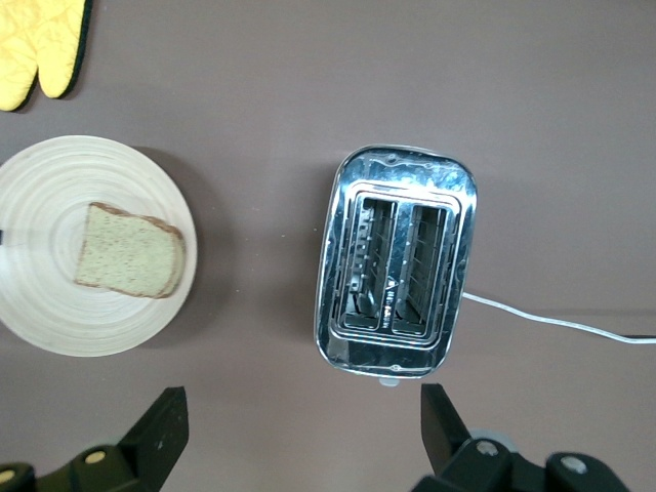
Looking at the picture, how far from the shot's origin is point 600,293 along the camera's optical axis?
1.989ft

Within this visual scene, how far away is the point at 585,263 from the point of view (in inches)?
23.63

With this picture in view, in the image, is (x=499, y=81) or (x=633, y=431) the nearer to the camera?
(x=499, y=81)

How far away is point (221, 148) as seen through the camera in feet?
1.90

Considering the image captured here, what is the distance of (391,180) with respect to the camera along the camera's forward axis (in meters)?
0.40

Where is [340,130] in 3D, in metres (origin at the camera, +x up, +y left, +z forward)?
(0.170, -0.015, 0.575)

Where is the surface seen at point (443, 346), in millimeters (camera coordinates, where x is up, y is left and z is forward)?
(-108, -123, 430)

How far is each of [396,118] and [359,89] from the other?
0.07 meters

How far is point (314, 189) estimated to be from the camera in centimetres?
58.6

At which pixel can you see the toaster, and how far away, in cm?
(397, 273), 42.0 cm

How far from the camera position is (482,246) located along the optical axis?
59.7 centimetres

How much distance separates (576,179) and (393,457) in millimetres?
518

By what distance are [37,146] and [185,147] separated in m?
0.20

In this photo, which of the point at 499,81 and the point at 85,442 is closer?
the point at 499,81

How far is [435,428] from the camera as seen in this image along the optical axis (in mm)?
127

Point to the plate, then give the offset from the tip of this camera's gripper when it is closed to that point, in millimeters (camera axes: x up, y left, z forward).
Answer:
(60, 179), offset (157, 376, 401)

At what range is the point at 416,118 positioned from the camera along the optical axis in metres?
0.57

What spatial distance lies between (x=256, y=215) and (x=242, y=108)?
0.514 feet
